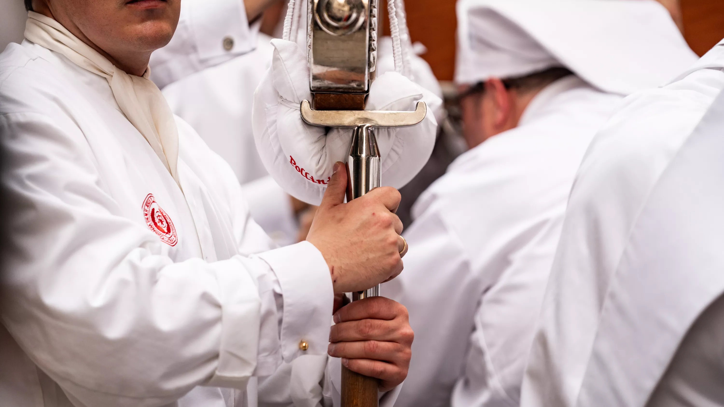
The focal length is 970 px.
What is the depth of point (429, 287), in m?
1.615
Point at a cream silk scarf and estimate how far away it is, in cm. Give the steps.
Pixel: (121, 84)
Edge pixels: (30, 11), (177, 143)
Apparent size = sqrt((177 - 30)^2 + (143 - 11)^2) = 198 px
Physical size: about 22.7 cm
Distance from the camera = focal length * physical size / apparent size = 970 * 22.7 / 198 = 111.2 cm
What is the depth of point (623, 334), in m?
1.005
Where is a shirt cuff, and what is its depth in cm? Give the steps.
Pixel: (302, 299)
Edge pixels: (297, 243), (309, 354)
Apparent size = sqrt((309 - 297)^2 + (354 - 243)^2) = 112 px
Physical size: about 11.6 cm
Distance from the camera = focal length * physical size / apparent size = 970 * 11.6 / 112 = 100.5 cm
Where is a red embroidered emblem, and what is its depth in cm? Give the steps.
Pixel: (159, 220)
Edge pixels: (145, 196), (174, 245)
Apparent size = sqrt((174 - 145)^2 + (245 - 196)^2) = 57 px
Physical size: about 6.2 cm
Distance from the camera = focal length * physical size / apparent size = 970 * 6.2 / 57 = 105.5 cm
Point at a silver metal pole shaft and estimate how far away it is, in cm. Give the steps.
Pixel: (363, 176)
Edge pixels: (363, 124), (364, 296)
Apparent size = sqrt((364 - 363)^2 + (296 - 124)^2) = 172 px
Physical size: about 18.2 cm
Distance from the camera = focal length * physical size / apparent size = 970 * 18.2 / 172 = 102.6 cm
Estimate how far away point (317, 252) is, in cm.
100.6
